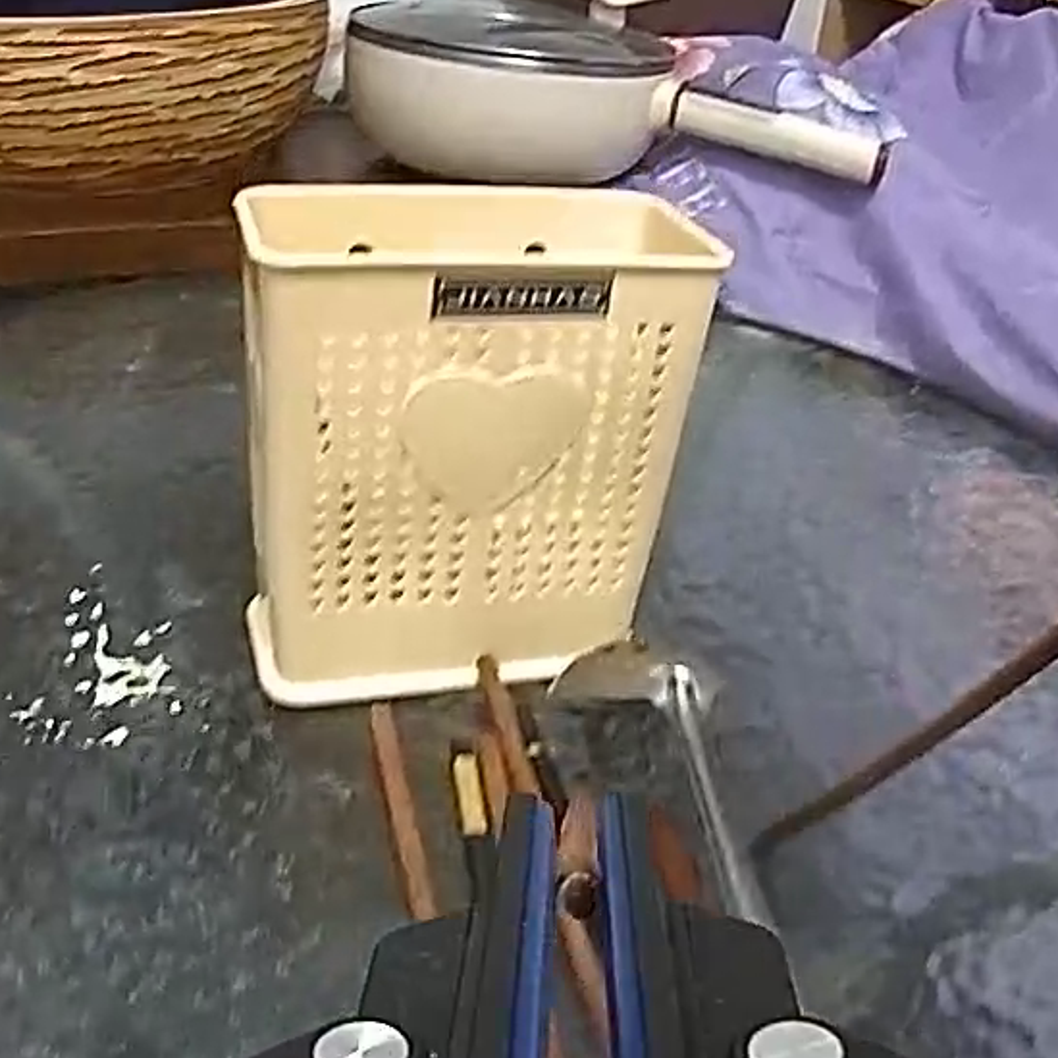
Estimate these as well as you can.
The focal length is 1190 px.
**If an object sitting exactly at the photo's centre swapped places with the woven basin at (122,76), which way would the woven basin at (122,76) move, right or left?**
right

**Would the woven basin at (122,76) be cut away before the middle if you cropped the photo bit by bit from its left side?**
yes

